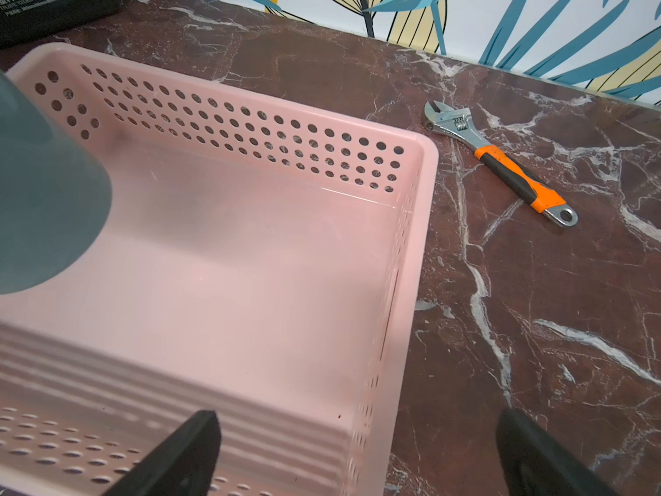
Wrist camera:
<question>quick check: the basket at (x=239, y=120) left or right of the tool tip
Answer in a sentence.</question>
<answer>It's left for the basket at (x=239, y=120).</answer>
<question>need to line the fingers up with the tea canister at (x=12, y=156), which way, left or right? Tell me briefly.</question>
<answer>Confirmed: left.</answer>
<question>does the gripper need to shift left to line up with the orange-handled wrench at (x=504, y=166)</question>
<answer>Nope.</answer>
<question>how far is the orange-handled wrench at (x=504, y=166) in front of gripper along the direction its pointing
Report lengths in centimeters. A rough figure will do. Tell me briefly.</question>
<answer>Around 27cm forward.</answer>
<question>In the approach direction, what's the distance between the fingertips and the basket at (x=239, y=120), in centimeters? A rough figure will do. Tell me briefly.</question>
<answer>22cm along the approach axis.</answer>
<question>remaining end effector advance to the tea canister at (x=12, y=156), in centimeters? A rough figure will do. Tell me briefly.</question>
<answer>Around 5cm to go.</answer>
